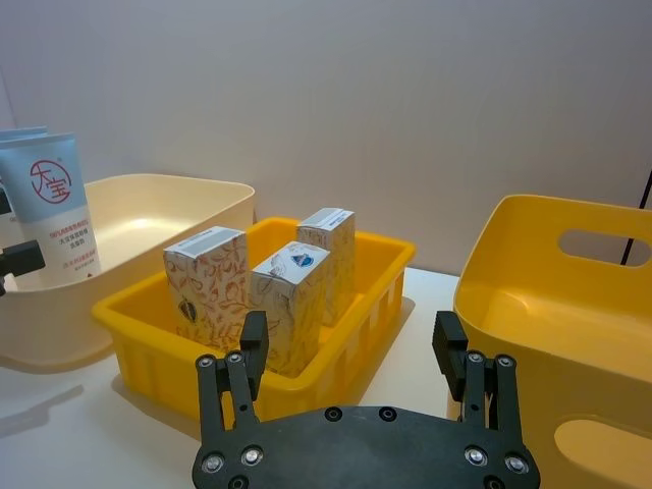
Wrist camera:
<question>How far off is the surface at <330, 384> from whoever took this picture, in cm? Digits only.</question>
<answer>27.1</answer>
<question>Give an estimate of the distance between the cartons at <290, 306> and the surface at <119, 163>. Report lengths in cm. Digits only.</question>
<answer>54.5</answer>
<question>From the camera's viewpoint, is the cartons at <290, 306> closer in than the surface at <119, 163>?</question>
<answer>yep</answer>
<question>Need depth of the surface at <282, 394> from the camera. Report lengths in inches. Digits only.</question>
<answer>8.7</answer>
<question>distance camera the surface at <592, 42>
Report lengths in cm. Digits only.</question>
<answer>37.6</answer>
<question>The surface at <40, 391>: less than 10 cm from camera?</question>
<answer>nope</answer>
